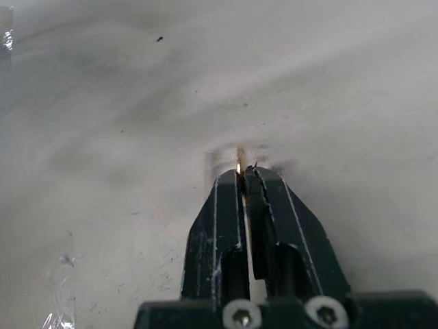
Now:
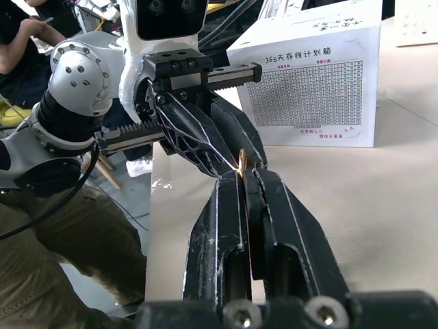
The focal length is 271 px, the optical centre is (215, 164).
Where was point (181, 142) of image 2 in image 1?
moved
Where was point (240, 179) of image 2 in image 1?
on the gripper
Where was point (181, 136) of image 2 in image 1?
moved
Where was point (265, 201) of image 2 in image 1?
on the gripper
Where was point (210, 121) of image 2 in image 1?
moved
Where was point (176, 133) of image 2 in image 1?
moved
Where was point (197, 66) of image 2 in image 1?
out of view
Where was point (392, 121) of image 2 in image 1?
out of view
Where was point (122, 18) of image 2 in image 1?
out of view
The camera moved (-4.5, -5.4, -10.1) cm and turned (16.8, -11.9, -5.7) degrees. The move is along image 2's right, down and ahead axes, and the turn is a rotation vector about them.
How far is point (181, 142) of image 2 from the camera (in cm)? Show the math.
Match in image 1: it moved, so can't triangulate
Estimated depth ≈ 14.4 cm
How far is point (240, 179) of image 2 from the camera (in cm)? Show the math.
Match in image 1: it moves with the camera, so can't triangulate
Estimated depth ≈ 8.6 cm
